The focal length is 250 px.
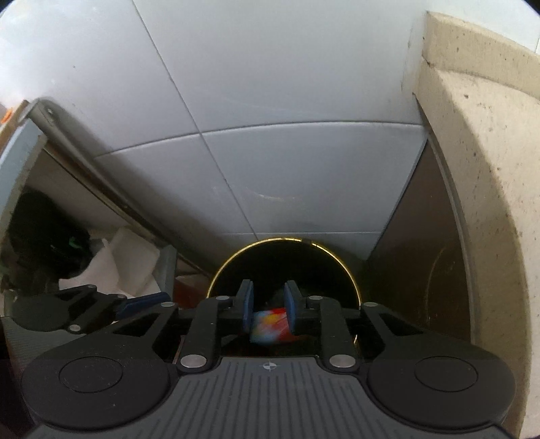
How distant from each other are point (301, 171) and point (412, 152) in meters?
0.130

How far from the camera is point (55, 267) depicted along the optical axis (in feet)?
1.252

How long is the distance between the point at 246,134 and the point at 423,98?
0.169 meters

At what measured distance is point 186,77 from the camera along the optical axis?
178 millimetres

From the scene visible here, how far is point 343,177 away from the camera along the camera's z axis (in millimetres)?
286

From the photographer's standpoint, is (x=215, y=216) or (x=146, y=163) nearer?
(x=146, y=163)

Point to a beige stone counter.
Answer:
[482,152]

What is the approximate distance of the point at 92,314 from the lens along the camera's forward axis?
125mm

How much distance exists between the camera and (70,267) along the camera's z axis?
41.6 cm

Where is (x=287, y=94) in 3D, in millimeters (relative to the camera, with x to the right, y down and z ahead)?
(15, -113, 191)

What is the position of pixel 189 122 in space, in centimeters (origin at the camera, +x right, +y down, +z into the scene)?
(-7.9, -10.5, 22.7)

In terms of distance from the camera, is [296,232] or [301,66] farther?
[296,232]

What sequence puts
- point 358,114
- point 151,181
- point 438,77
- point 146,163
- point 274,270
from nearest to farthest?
1. point 438,77
2. point 358,114
3. point 146,163
4. point 151,181
5. point 274,270

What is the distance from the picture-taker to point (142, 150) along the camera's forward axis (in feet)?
0.871

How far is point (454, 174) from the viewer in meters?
0.125

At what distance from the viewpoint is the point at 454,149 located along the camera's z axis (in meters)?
0.121

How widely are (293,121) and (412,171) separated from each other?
148mm

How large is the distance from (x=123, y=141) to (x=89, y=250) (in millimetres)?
352
